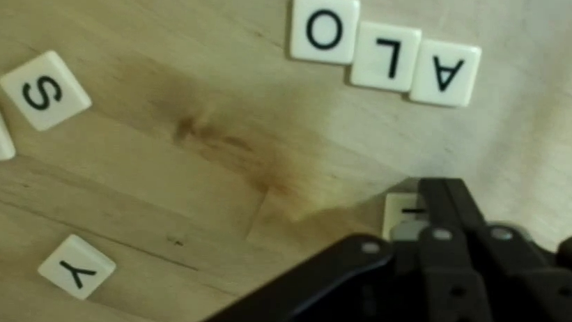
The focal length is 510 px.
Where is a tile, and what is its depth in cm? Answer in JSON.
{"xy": [47, 93], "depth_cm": 15.0}
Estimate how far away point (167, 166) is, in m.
0.17
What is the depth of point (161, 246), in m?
0.18
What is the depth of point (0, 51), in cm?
14.9
